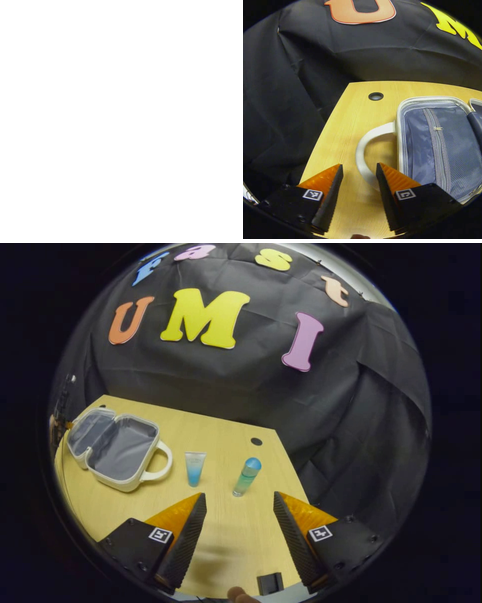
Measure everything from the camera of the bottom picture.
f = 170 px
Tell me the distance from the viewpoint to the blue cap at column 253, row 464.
Close to 0.350 m.
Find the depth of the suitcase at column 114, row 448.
Estimated at 0.391 m.
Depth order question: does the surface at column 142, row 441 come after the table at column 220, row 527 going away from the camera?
Yes
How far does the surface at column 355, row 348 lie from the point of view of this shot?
Its depth is about 0.638 m.
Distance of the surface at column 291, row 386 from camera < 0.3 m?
No
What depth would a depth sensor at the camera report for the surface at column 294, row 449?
Close to 1.002 m.
